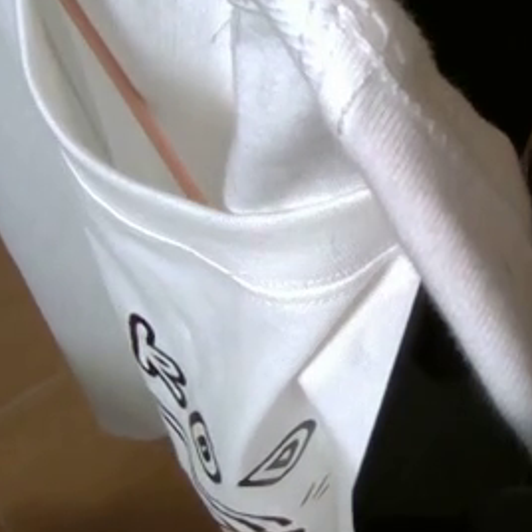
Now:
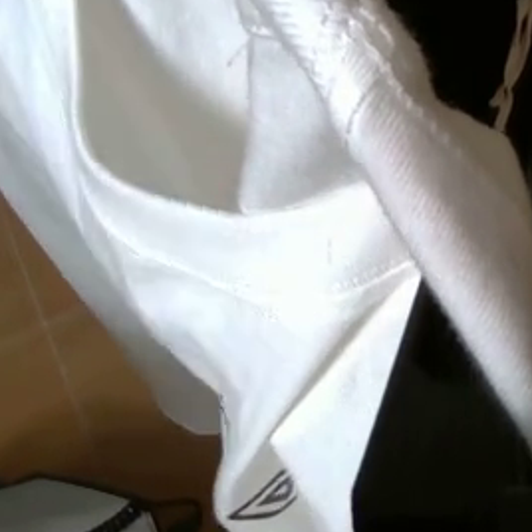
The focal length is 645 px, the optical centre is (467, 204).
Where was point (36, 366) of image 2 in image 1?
out of view
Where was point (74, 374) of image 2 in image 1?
out of view
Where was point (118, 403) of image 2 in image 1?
[46, 505]
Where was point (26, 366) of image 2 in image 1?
out of view
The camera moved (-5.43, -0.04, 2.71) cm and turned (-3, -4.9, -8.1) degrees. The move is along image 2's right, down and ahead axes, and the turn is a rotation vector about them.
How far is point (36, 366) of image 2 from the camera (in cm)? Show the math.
In image 1: out of view, so can't triangulate
Depth by eye ≈ 104.7 cm
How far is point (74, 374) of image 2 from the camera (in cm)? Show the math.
In image 1: out of view, so can't triangulate
Depth by eye ≈ 105.1 cm
